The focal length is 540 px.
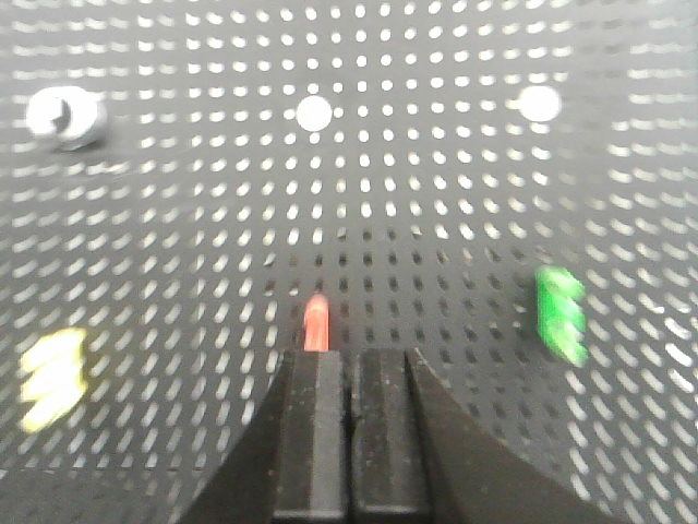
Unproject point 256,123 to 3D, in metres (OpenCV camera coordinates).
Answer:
(-0.058, -0.078, 0.349)

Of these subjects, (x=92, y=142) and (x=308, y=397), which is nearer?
(x=308, y=397)

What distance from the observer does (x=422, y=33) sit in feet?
1.124

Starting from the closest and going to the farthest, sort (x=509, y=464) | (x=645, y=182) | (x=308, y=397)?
1. (x=509, y=464)
2. (x=308, y=397)
3. (x=645, y=182)

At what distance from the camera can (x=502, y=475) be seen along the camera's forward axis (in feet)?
0.224

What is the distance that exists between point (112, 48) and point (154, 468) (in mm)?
273

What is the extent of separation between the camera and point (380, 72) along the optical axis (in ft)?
1.132

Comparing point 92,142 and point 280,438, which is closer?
point 280,438

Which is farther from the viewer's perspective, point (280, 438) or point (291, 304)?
point (291, 304)

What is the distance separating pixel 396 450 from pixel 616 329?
0.303 meters

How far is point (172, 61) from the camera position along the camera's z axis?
350 millimetres

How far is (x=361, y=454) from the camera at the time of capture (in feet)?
0.270

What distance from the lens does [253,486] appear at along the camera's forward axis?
2.79 inches

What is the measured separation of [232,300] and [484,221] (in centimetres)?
16.9

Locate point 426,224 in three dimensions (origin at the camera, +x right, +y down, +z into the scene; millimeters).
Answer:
(51, -13, 344)

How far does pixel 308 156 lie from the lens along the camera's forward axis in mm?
348

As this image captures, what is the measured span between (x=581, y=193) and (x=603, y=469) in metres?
0.173

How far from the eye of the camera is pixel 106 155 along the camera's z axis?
13.91 inches

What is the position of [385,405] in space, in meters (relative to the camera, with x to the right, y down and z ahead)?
(0.007, 0.028, 0.096)

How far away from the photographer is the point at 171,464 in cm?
35.6

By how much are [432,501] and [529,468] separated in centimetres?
1.4

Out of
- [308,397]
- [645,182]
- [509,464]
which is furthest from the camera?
[645,182]

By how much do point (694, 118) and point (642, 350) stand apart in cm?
14.7
